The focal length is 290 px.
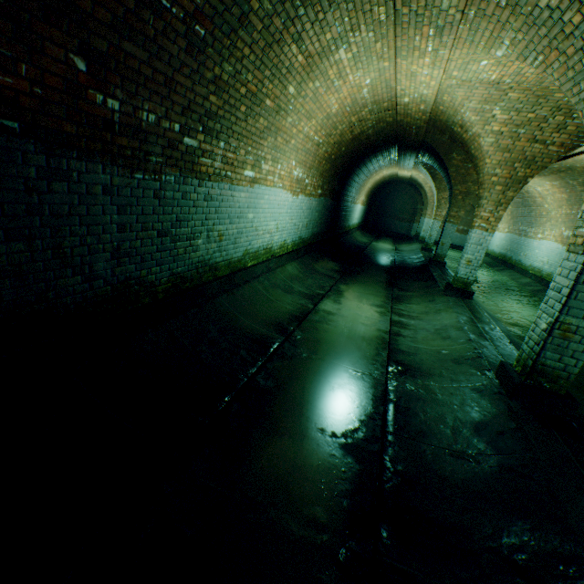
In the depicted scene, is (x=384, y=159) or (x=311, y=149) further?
(x=384, y=159)

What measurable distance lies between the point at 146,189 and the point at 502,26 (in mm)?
4700

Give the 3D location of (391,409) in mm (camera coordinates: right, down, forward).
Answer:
(1196, 1416, 3527)

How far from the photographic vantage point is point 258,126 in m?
4.77

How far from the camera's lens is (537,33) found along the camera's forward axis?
10.8ft

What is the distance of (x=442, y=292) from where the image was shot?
8211 mm

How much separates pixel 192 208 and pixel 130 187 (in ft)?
3.42

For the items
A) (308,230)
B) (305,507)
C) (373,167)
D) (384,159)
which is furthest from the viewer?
(373,167)

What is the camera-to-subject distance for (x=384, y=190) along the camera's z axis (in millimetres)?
25938

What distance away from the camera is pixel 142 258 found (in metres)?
3.42

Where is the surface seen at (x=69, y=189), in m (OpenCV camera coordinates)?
(-1.87, -0.86, 2.45)

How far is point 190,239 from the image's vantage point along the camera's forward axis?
13.5ft

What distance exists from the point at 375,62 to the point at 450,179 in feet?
25.3

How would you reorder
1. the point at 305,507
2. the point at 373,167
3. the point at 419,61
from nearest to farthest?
the point at 305,507 < the point at 419,61 < the point at 373,167

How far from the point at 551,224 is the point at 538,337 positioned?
1436 cm

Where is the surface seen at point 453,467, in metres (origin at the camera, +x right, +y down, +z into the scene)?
(1.54, 1.67, 2.78)

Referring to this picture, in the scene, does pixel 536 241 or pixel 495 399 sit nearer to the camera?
pixel 495 399

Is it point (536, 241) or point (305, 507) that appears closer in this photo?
point (305, 507)

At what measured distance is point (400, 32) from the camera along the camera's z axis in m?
4.16

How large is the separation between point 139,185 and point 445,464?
13.7ft

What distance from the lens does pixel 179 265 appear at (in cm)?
406

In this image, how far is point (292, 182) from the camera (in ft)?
23.3

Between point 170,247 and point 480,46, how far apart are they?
5.18 metres
